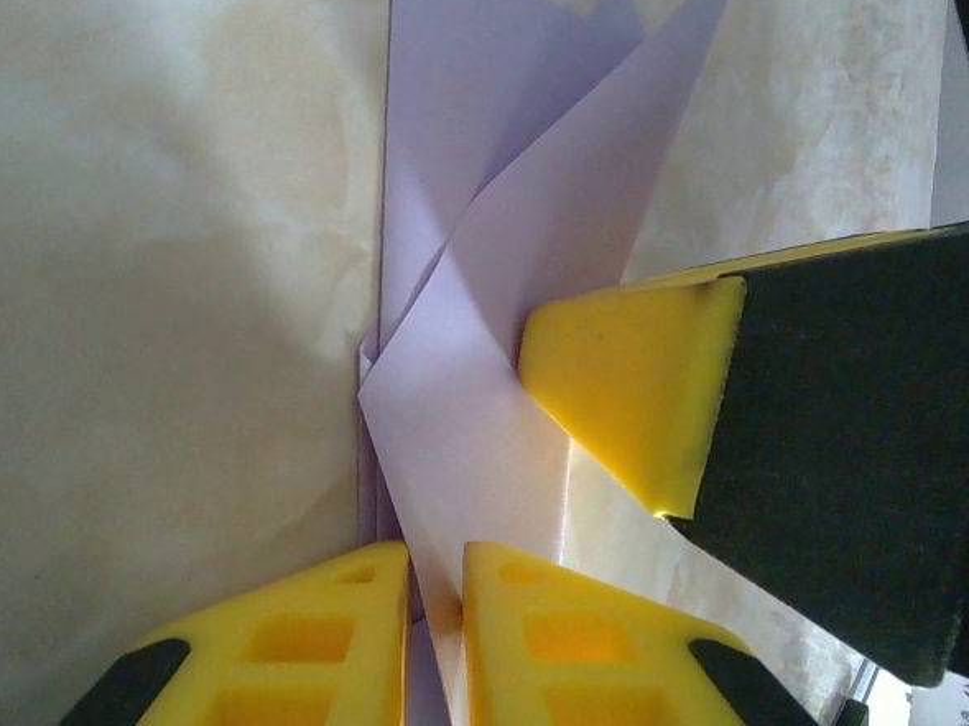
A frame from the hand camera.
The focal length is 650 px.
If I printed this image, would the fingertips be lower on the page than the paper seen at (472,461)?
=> yes
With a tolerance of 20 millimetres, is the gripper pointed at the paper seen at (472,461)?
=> yes
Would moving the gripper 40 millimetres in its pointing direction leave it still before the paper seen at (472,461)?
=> no
